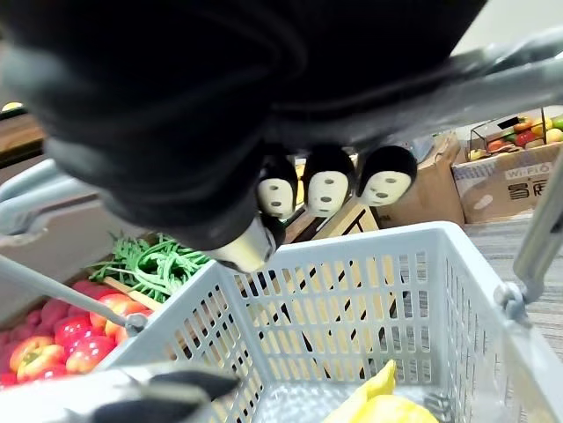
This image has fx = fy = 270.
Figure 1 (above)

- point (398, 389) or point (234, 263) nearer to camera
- point (234, 263)
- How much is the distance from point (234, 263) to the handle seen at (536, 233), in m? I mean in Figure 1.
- ~0.107 m
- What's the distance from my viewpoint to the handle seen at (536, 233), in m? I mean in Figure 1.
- ~0.092 m
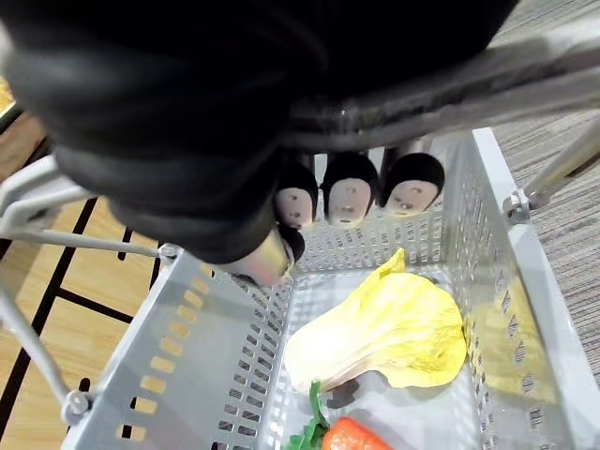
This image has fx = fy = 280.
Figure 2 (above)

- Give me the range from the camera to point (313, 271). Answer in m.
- ~0.401 m
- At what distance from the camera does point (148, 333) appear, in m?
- ~0.210 m
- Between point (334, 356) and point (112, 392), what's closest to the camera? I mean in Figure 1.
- point (112, 392)
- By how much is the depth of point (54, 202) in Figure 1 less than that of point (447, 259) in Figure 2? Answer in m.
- 0.228 m
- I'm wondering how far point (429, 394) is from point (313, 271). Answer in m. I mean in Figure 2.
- ~0.194 m
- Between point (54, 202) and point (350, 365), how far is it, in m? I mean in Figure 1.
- ~0.333 m
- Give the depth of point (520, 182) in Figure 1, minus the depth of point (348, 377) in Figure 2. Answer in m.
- 0.897 m
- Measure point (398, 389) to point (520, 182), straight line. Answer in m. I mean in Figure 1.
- ~1.348 m
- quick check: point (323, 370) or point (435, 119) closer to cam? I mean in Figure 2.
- point (435, 119)
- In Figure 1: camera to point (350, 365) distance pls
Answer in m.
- ~0.315 m
